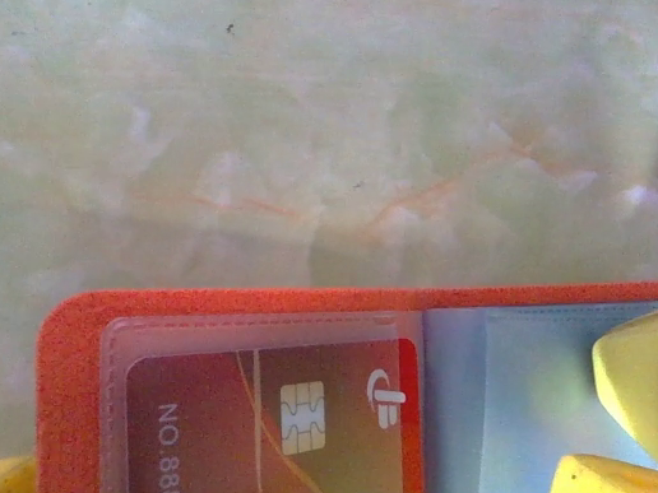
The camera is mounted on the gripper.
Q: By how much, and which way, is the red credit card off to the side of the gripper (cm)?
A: left: 0.4 cm
